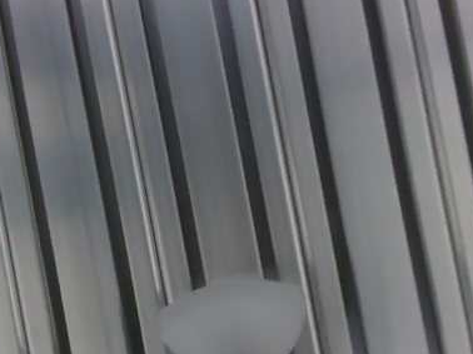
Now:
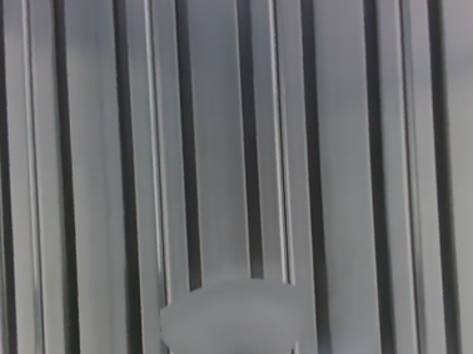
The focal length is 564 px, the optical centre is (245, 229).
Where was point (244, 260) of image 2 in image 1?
[254, 261]
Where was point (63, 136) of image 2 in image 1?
[25, 149]
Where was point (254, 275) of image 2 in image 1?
[268, 276]
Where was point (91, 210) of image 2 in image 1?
[70, 229]
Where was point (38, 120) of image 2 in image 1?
out of view
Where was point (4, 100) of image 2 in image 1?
out of view
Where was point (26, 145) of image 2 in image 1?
out of view
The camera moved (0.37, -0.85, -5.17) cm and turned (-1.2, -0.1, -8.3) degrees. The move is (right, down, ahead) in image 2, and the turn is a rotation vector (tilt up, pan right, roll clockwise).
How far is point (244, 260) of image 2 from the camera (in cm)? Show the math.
Match in image 1: (254, 261)
Lens distortion: small
Without the rotation = (254, 261) rotated by (1.2, 0.1, 8.3) degrees = (251, 250)
Disparity in y = 250 − 260 = -10 px
Pixels from centre = 250 − 229 = 21 px
Depth = (focal length × move down − pixels from centre × move ahead) / disparity = (564 × (-0.85) − 21 × (-5.17)) / (-10) = (-479.4 − (-108.57)) / (-10) = -370.83 / (-10) = 37.1 cm
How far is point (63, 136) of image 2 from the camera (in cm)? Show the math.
Match in image 1: (25, 149)
Lens distortion: small
Without the rotation = (25, 149) rotated by (1.2, 0.1, 8.3) degrees = (40, 106)
Disparity in y = 106 − 136 = -30 px
Pixels from centre = 106 − 229 = -123 px
Depth = (focal length × move down − pixels from centre × move ahead) / disparity = (564 × (-0.85) − (-123) × (-5.17)) / (-30) = (-479.4 − 635.91) / (-30) = -1115.31 / (-30) = 37.2 cm
